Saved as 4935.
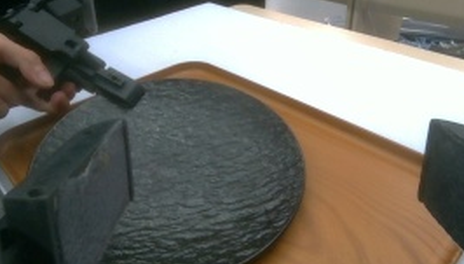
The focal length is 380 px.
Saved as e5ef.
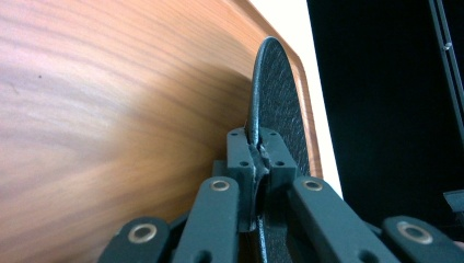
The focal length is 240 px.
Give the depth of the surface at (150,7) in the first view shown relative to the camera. about 89.7 cm
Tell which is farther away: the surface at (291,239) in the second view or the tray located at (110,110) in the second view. the tray located at (110,110) in the second view
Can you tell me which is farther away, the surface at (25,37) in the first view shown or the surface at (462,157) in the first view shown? the surface at (25,37) in the first view shown
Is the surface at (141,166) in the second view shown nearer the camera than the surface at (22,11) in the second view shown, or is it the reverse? the surface at (22,11) in the second view shown
